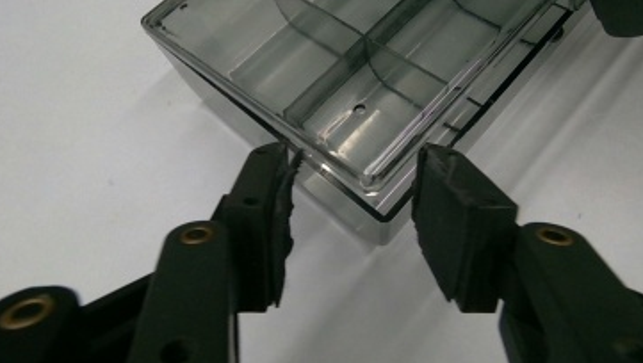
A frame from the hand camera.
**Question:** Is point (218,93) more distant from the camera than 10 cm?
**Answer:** Yep.

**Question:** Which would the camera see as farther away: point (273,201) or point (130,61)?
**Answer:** point (130,61)

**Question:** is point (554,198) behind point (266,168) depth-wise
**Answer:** Yep.

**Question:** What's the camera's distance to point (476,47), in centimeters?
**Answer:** 17.8

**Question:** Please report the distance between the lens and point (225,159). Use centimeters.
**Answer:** 17.6

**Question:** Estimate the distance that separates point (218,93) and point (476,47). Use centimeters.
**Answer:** 12.0

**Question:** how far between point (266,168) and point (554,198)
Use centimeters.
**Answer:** 11.7

